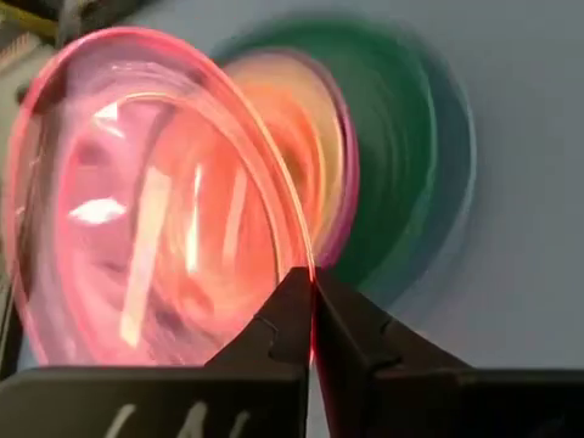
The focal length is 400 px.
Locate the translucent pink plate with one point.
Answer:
(146, 200)

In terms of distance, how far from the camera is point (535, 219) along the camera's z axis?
21.9 cm

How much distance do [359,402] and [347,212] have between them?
0.163m

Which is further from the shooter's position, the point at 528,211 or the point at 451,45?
the point at 451,45

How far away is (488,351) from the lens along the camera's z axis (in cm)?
21.0

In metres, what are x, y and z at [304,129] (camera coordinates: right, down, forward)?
(0.008, -0.056, 0.250)

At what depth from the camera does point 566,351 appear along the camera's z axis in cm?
19.5

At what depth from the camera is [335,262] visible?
0.768 feet

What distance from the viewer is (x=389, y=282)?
0.218 metres

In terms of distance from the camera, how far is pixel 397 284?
22.0 cm

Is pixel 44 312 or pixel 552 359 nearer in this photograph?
pixel 44 312

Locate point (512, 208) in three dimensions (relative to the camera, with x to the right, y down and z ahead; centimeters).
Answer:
(12.4, -0.6, 22.6)

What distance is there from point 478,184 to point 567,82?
0.077 meters

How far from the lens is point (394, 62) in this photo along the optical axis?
25.0cm

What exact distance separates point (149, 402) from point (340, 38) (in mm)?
290

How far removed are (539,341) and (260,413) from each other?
0.702ft

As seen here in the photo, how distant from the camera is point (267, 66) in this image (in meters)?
0.283

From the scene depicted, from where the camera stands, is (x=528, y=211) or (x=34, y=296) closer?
(x=34, y=296)
